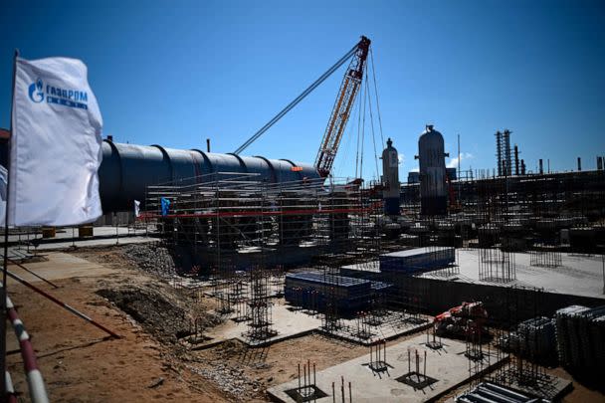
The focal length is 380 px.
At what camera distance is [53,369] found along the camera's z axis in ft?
20.7

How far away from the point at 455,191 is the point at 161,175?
4272cm

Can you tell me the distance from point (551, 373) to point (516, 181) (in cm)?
4330

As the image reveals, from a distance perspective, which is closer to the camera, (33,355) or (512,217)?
(33,355)

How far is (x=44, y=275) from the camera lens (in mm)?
13992

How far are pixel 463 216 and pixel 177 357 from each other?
3322 cm

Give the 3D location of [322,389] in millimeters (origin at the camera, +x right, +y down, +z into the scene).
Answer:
(452, 4165, 8320)

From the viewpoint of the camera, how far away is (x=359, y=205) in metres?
32.2

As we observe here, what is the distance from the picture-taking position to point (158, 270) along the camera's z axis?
22.3 metres

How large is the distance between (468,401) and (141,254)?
20.3 meters

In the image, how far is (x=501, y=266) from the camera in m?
16.9

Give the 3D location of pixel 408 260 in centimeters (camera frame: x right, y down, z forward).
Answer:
(468, 259, 1658)

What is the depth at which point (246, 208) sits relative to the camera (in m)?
24.2

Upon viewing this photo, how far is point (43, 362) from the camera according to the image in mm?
6508

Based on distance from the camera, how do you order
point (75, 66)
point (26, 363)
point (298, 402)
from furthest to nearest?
point (298, 402), point (75, 66), point (26, 363)

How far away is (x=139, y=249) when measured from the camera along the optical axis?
76.8 feet

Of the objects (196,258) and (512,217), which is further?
(512,217)

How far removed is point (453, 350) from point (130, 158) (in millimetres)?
30449

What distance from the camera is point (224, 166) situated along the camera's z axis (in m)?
40.0

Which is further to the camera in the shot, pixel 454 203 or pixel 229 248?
pixel 454 203

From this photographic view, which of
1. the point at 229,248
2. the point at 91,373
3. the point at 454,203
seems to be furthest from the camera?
the point at 454,203

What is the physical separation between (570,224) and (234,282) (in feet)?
90.0

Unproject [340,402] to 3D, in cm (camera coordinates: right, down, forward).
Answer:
(79, 416, 778)
